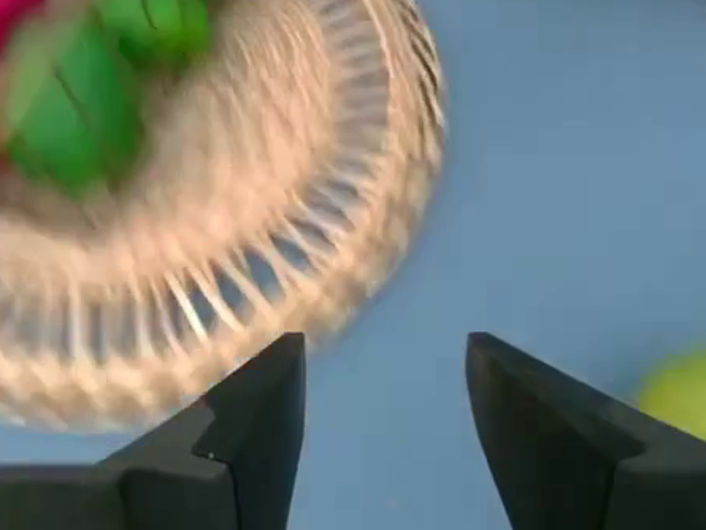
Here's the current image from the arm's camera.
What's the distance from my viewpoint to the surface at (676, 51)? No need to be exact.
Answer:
approx. 32 cm
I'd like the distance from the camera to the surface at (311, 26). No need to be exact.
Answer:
approx. 31 cm
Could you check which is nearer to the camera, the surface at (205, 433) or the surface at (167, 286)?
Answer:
the surface at (205, 433)
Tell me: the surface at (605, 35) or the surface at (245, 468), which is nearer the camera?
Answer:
the surface at (245, 468)
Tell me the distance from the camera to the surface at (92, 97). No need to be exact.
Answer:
approx. 24 cm
